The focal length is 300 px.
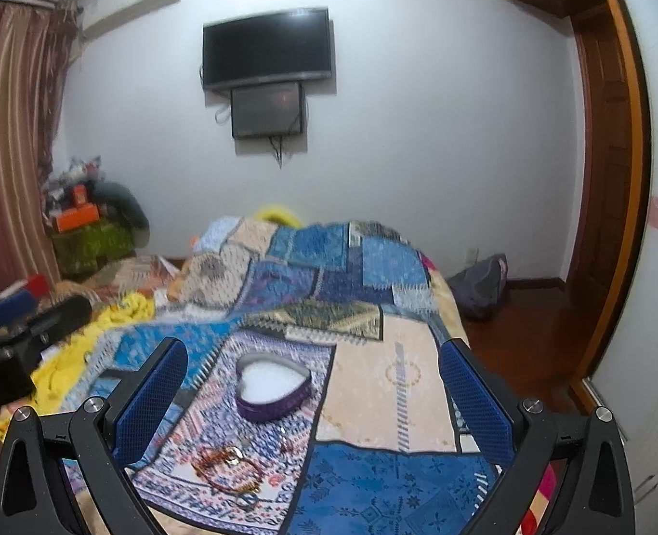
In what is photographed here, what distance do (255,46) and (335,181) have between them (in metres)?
0.905

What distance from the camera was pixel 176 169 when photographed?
1589 millimetres

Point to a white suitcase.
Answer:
(657, 421)

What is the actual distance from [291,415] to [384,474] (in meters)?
0.136

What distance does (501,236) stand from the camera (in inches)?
66.77

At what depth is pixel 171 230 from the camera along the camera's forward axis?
1.740 m

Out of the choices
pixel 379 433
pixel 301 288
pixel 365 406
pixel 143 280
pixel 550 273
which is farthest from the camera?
pixel 550 273

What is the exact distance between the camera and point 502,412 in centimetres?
7.1

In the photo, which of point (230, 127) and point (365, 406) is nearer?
point (365, 406)

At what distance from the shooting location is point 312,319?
509 mm

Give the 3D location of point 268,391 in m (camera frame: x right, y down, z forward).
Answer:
(-0.072, 0.151, 0.335)

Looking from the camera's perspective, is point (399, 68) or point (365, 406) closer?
point (365, 406)

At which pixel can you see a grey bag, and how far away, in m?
(481, 284), 1.472 m

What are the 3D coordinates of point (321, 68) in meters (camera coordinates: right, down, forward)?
(-0.026, -1.034, 1.302)

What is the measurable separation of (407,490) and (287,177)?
1.594 m

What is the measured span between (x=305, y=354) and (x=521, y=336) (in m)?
1.485

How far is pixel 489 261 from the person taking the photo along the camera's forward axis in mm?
1564

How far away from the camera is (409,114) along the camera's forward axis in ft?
4.725

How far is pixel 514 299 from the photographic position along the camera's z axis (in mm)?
1734
